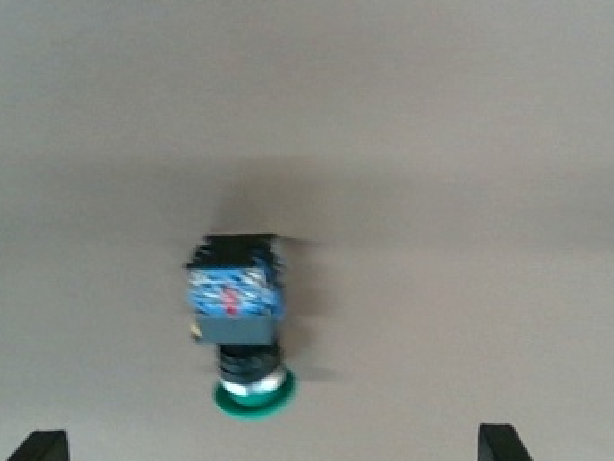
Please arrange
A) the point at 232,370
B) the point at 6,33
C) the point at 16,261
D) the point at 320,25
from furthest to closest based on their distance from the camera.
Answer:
the point at 16,261 → the point at 232,370 → the point at 6,33 → the point at 320,25

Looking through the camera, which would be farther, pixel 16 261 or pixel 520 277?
pixel 16 261

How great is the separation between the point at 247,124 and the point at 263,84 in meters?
0.02

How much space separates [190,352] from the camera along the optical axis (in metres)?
0.35

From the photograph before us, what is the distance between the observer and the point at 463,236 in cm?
28.9

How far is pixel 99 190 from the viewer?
0.31 meters

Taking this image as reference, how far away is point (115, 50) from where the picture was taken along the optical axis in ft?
0.89

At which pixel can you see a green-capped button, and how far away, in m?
[236,324], 0.295 m

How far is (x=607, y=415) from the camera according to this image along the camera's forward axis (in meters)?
0.32

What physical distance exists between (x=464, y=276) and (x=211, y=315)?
109 millimetres

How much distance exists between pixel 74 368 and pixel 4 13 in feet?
0.60

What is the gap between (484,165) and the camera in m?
0.27

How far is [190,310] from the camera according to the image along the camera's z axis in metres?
0.33

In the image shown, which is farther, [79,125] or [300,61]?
[79,125]

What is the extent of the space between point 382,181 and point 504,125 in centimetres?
5.3

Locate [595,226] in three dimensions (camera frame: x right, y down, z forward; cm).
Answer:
(11.6, -0.2, 27.7)

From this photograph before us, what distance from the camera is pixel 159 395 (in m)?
0.36

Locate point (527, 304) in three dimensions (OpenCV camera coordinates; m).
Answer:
(0.096, 0.032, 0.301)
